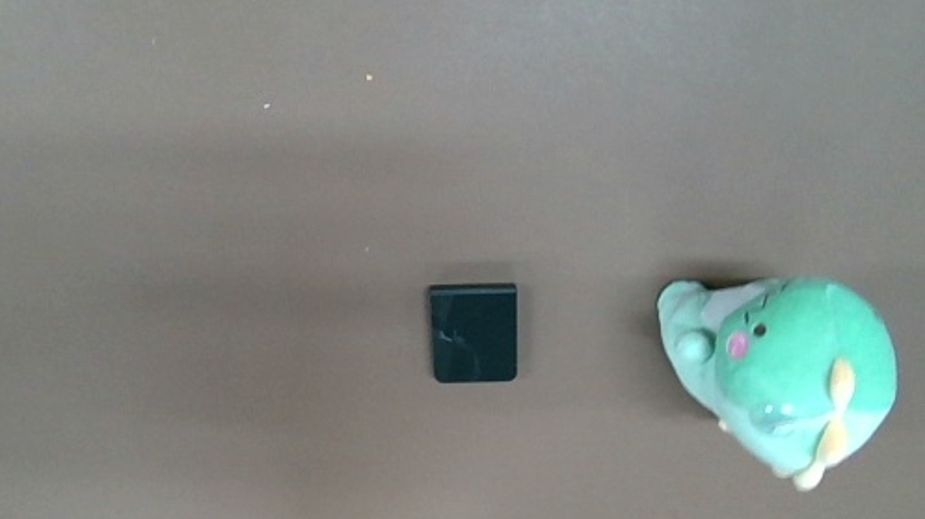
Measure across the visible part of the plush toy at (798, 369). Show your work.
Actual size ≈ 14.2 cm
Edge pixels: (719, 290), (866, 437)
Size in the image = √((866 − 719)² + (437 − 290)²) = 208 px
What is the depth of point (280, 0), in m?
0.534
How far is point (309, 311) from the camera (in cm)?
62.1
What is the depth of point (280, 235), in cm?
59.9
